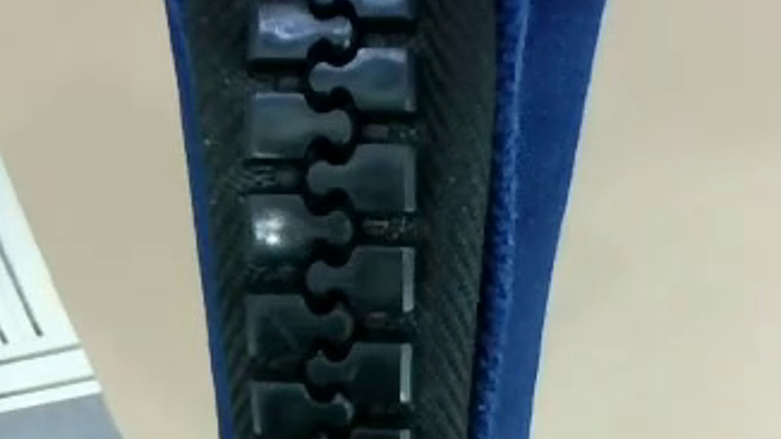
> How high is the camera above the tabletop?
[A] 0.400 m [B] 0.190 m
A
